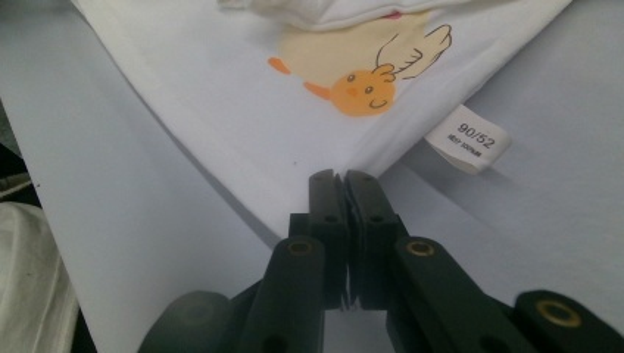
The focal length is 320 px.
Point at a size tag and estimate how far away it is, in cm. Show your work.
Pixel: (467, 138)
Edge pixels: (448, 160), (487, 120)
Span in the image = √((487 - 448)² + (160 - 120)²) = 56 px
Physical span ≈ 1.7 cm
Depth = focal length × physical span / span in the image = 320 × 1.7 / 56 = 9.7 cm
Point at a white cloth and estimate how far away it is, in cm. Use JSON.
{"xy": [37, 297], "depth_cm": 21.0}
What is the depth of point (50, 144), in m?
0.188
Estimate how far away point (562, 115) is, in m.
0.130
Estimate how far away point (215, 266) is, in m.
0.133
